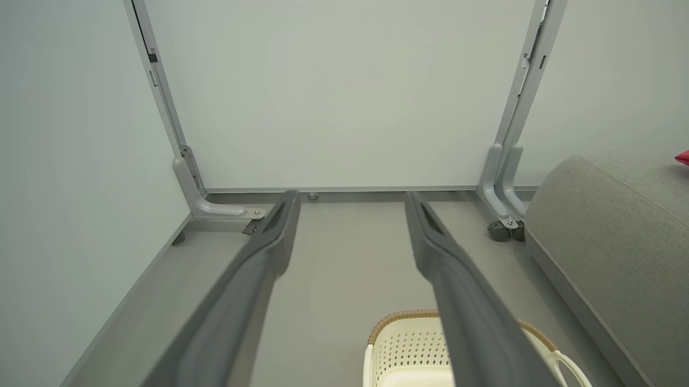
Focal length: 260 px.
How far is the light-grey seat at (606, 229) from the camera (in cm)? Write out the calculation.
True span ≈ 39.4 cm
Opposite edges: (606, 155), (606, 358)
Apparent span = 358 - 155 = 203 px
Distance from the camera = focal length * true span / apparent span = 260 * 39.4 / 203 = 50.5 cm
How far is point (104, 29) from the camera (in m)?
0.46
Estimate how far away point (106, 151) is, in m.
0.48
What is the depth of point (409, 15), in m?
0.64
